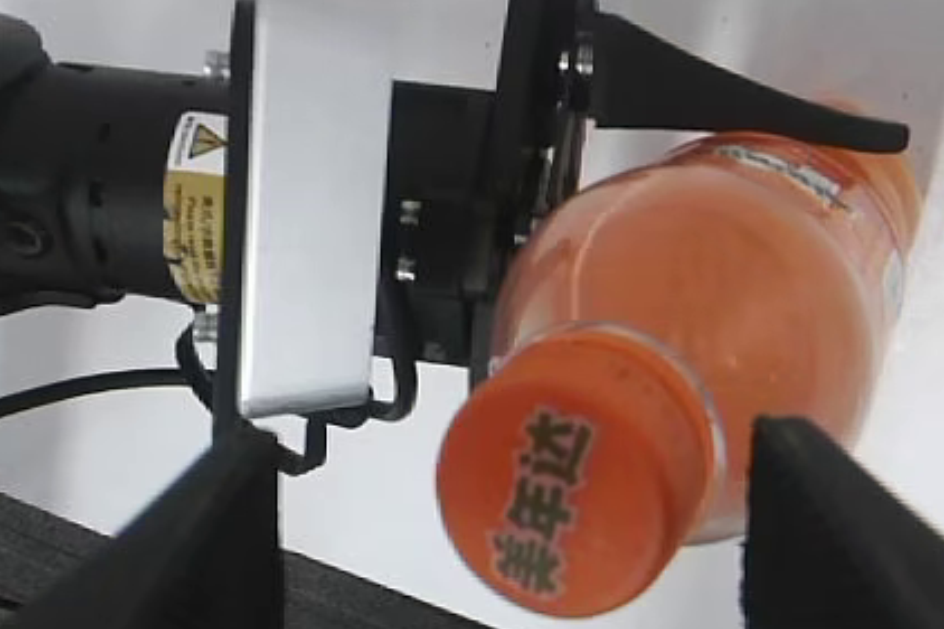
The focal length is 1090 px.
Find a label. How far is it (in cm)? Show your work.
Position in the image: (195, 173)
Edges: (191, 300), (196, 112)
Span in pixels = √((196 − 191)² + (300 − 112)²) = 188 px
True span ≈ 4.6 cm
Depth = focal length × true span / span in pixels = 1090 × 4.6 / 188 = 26.7 cm
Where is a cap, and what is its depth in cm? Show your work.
Position in the image: (578, 466)
Edges: (477, 573), (681, 369)
Span in pixels = √((681 − 477)² + (573 − 369)²) = 288 px
True span ≈ 3.6 cm
Depth = focal length × true span / span in pixels = 1090 × 3.6 / 288 = 13.6 cm
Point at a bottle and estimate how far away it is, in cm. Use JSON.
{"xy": [716, 287], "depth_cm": 16.3}
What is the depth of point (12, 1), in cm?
42.9
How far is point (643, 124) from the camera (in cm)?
24.2
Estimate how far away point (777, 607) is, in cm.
10.8
